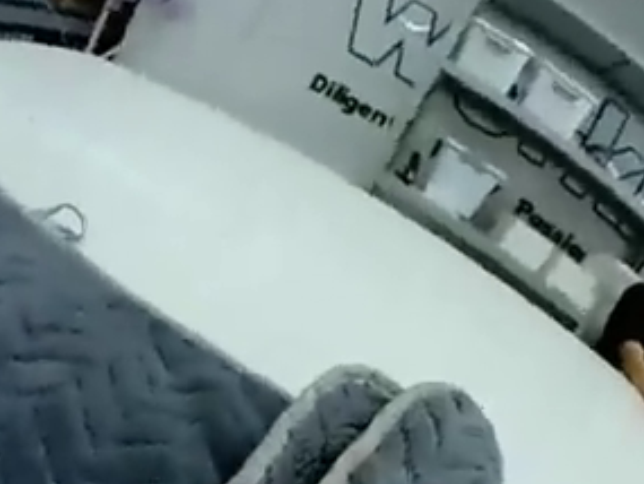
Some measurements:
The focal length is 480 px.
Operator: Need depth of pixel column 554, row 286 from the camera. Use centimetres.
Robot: About 199.2 cm.
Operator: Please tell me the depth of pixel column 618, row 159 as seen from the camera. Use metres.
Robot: The depth is 2.338 m.
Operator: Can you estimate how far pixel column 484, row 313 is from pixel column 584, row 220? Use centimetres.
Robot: Around 224.3 cm.
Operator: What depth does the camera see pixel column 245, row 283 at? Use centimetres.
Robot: I'd estimate 31.3 cm.
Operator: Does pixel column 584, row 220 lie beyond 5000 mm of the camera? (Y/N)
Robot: N
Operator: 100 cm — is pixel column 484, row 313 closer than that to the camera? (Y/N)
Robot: Y
